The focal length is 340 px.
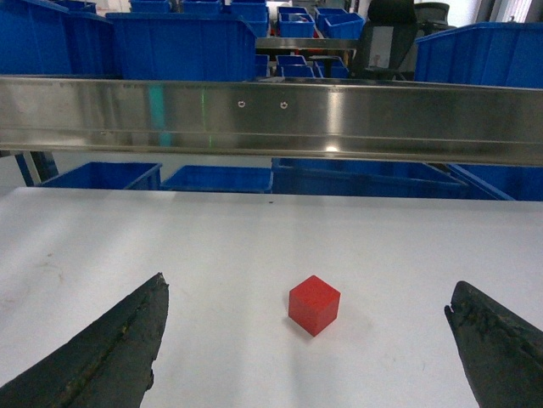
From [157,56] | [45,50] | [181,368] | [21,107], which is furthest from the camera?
[157,56]

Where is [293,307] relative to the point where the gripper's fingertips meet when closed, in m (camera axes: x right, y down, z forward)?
(0.006, 0.071, 0.230)

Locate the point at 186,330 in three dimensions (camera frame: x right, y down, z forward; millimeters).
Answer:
(-89, 115, 327)

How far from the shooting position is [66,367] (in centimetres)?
6.4

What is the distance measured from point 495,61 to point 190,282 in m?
0.92

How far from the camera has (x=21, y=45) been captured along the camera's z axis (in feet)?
2.39

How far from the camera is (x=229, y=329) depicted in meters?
0.33

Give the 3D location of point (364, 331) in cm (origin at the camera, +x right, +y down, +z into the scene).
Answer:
(8.3, 11.6, 32.8)

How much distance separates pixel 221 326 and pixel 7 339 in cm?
19.9

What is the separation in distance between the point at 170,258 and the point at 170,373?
158mm

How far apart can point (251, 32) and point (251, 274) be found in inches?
29.05

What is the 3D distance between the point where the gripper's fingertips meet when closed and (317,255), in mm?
333

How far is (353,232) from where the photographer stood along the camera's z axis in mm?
477

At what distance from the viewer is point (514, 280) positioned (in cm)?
40.3

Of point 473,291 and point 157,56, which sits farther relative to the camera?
point 157,56

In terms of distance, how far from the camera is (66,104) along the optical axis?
18.29 inches

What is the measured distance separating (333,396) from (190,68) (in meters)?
0.91

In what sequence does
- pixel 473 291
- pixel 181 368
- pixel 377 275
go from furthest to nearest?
pixel 377 275, pixel 181 368, pixel 473 291

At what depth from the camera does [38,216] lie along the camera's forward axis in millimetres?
498

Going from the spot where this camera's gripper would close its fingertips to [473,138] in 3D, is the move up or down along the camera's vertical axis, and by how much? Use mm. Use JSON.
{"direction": "up", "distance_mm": 127}

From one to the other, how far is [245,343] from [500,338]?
0.875 feet

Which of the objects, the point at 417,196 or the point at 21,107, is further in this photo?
the point at 417,196

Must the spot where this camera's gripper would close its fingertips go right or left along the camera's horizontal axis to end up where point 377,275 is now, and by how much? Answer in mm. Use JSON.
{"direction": "right", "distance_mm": 108}

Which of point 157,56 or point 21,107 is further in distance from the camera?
point 157,56

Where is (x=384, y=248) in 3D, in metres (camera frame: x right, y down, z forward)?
(0.139, 0.049, 0.445)

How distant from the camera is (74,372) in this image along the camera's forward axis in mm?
63

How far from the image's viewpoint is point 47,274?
15.40 inches
